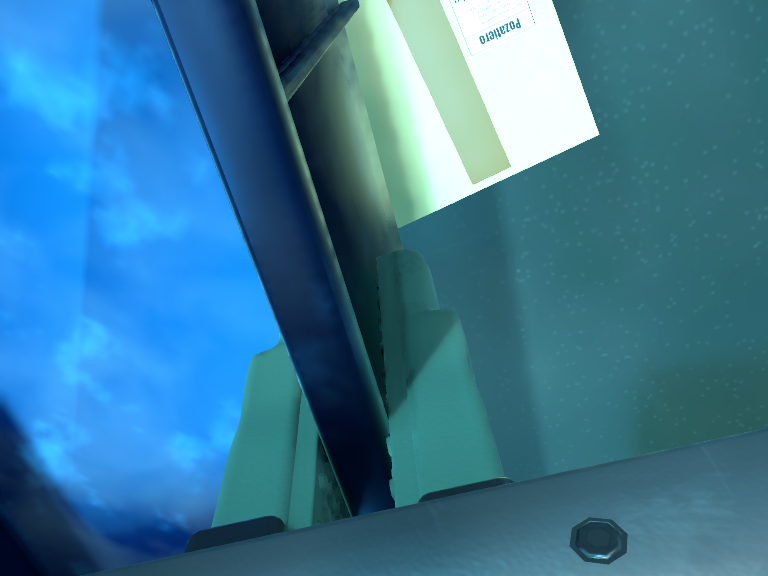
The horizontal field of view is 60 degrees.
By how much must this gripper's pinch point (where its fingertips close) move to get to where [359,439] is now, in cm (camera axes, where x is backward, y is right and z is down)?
(5.8, 0.1, 1.9)

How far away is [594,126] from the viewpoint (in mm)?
735

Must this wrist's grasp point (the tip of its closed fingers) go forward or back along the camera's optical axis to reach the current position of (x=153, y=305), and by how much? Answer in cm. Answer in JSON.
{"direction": "forward", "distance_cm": 6.0}

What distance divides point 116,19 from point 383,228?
0.285 ft

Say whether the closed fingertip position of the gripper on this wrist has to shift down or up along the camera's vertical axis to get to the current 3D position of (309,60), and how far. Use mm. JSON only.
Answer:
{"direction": "up", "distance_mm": 37}

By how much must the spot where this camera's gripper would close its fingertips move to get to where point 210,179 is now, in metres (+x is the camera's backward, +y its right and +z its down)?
(-0.038, -0.045, -0.034)

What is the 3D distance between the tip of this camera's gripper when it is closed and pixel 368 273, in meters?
0.014

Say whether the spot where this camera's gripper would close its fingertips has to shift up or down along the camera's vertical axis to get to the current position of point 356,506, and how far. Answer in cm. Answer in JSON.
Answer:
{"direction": "down", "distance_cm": 3.1}

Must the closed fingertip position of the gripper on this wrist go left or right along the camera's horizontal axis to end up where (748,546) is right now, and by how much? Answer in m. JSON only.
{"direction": "right", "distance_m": 0.034}

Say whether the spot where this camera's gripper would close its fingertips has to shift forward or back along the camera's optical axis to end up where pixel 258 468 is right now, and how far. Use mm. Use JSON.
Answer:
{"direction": "back", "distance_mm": 58}

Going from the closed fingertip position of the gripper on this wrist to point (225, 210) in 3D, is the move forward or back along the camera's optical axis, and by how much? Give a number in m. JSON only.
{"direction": "forward", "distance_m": 0.042}

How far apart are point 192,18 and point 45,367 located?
196 mm

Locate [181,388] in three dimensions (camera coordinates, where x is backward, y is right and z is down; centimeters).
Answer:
(-22.9, -7.0, 3.5)

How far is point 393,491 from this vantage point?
0.088 m

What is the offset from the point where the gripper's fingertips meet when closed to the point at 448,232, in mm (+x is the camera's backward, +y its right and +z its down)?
(-972, 114, -97)

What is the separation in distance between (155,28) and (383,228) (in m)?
0.078

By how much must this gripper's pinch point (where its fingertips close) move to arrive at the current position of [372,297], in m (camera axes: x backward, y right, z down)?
(0.014, 0.002, -0.001)

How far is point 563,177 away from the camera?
3.539 ft

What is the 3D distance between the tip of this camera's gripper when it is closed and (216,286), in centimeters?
7.3

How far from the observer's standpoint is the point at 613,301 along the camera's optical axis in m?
1.193
